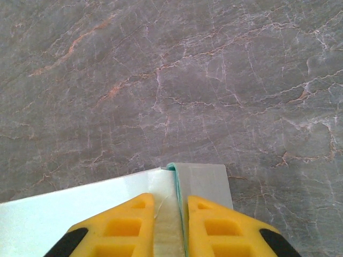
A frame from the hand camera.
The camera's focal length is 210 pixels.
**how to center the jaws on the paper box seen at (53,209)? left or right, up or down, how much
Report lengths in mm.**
left by 69 mm, down by 22 mm

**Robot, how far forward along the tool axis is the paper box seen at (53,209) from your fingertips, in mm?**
about 18 mm

